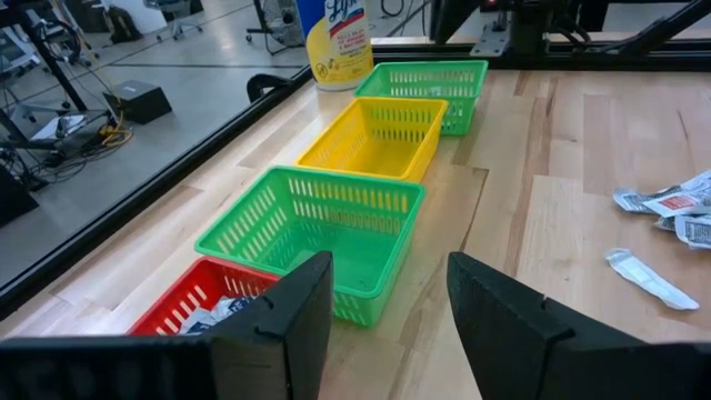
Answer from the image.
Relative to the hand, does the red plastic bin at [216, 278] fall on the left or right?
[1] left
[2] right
1
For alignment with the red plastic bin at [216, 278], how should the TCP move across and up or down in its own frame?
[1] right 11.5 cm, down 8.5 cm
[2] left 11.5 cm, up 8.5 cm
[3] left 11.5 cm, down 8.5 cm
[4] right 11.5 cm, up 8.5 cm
3
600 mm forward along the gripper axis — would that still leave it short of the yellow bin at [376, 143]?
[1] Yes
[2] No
2
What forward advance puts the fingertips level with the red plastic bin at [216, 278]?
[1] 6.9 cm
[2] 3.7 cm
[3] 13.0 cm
3
